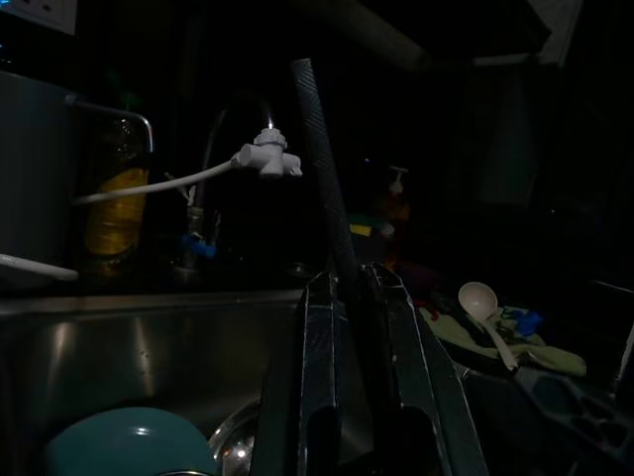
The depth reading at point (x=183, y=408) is sixty-one centimetres.
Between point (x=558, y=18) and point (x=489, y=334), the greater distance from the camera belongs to point (x=558, y=18).
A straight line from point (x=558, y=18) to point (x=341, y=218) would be ninety-four centimetres long.
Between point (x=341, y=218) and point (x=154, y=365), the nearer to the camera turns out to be point (x=341, y=218).
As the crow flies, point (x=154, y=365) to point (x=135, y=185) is twenty-six centimetres.
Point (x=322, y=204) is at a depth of ten centimetres.
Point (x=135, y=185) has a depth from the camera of fifty-seven centimetres.
